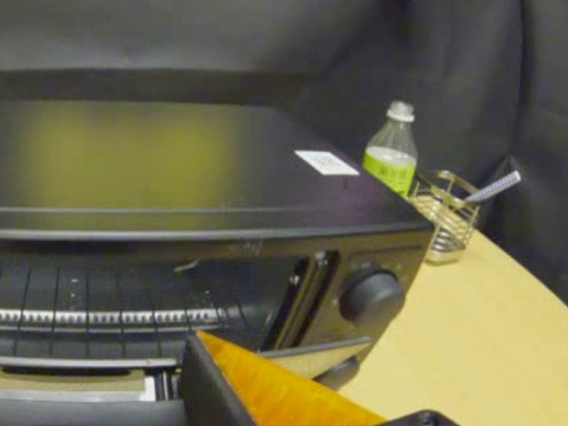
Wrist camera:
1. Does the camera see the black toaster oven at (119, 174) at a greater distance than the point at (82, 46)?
no
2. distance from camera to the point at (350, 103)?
81.1 cm
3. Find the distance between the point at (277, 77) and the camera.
72.6 cm
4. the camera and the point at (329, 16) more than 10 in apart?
yes
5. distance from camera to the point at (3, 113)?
28.3 cm
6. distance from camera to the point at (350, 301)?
22.8 cm
